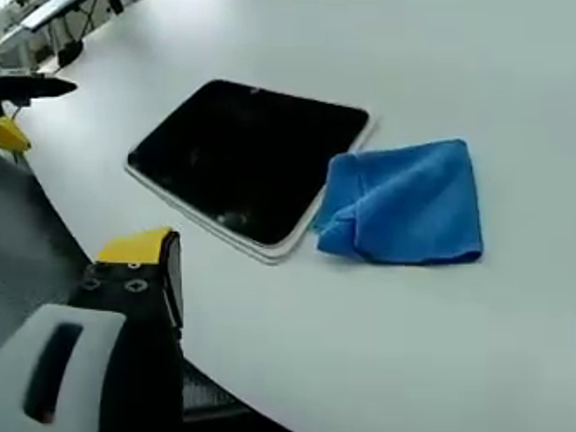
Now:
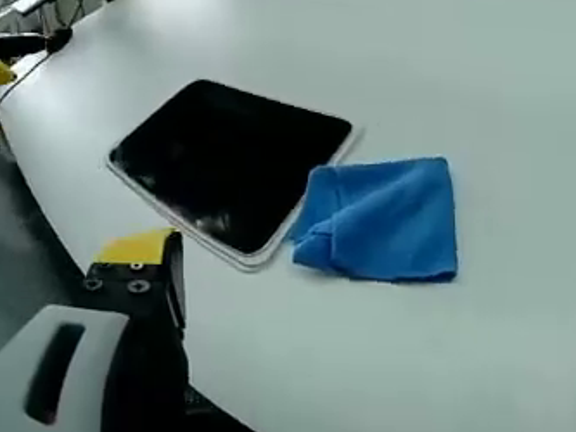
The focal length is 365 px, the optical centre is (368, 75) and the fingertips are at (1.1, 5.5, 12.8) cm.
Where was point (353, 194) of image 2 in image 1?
[375, 180]
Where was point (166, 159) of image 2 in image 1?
[184, 159]
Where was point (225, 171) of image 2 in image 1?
[245, 166]
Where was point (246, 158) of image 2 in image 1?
[265, 152]
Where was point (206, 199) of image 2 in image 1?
[226, 195]
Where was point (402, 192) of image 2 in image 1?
[423, 175]
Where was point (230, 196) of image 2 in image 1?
[250, 190]
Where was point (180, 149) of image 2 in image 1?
[198, 149]
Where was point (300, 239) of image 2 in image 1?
[323, 226]
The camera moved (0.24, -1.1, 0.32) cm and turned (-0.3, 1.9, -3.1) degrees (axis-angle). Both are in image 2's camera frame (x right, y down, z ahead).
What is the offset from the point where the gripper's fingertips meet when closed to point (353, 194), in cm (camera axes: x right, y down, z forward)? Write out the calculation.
Match in image 1: (375, 180)
Lens distortion: too large to triangulate
Estimated depth ≈ 25.9 cm
Right of the camera ≈ -1.1 cm
Down from the camera ≈ 8.8 cm
From the fingertips = (right, down, depth) - fingertips = (-1.1, 8.8, 25.9) - (1.1, 5.5, 12.8) = (-2.2, 3.3, 13.1) cm
Would closing now pinch that exact spot? no
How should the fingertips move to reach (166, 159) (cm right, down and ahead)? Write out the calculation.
Match in image 1: (184, 159)
Lens distortion: too large to triangulate
Estimated depth ≈ 29.6 cm
Right of the camera ≈ -18.8 cm
Down from the camera ≈ 7.9 cm
From the fingertips = (right, down, depth) - fingertips = (-18.8, 7.9, 29.6) - (1.1, 5.5, 12.8) = (-19.9, 2.4, 16.8) cm
Would closing now pinch that exact spot? no
